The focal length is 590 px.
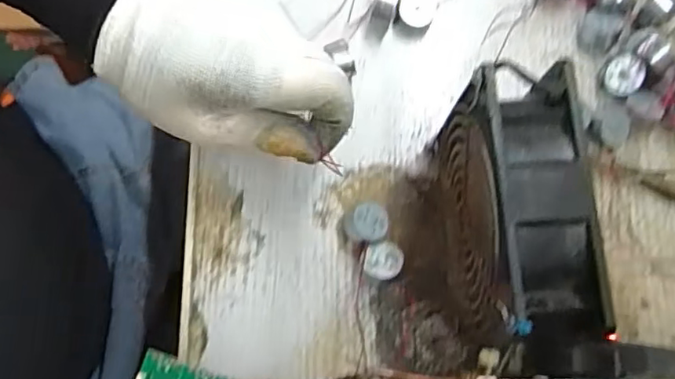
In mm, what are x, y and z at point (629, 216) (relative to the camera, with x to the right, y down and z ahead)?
(181, 17, 363)

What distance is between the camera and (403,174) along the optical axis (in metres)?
0.367

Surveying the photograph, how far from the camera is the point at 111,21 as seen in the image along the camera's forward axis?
0.279 m

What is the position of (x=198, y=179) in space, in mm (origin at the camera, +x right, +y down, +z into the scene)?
(-84, -6, 357)

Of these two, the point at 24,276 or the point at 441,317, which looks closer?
the point at 441,317

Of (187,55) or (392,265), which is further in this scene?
(392,265)

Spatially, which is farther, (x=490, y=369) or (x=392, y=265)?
(x=392, y=265)

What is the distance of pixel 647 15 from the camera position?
0.374m

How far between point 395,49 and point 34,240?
28.5 centimetres

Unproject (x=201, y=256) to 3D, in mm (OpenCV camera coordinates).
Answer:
(-81, 40, 350)

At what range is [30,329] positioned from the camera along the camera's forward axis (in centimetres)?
41.3

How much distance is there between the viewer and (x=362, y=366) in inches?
13.36

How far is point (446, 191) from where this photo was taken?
322mm

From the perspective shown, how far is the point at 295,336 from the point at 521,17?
242 millimetres

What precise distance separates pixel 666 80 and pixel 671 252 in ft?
0.353

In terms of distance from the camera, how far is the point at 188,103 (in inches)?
10.75

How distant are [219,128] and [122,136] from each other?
24.0 cm

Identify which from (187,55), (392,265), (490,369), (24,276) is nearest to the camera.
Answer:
(490,369)

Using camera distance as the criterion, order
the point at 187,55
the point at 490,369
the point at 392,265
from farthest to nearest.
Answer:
the point at 392,265 > the point at 187,55 > the point at 490,369

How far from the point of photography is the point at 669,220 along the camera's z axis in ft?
1.199

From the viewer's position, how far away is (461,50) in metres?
0.382

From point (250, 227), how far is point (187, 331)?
0.071m

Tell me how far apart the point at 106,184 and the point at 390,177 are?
0.795 feet
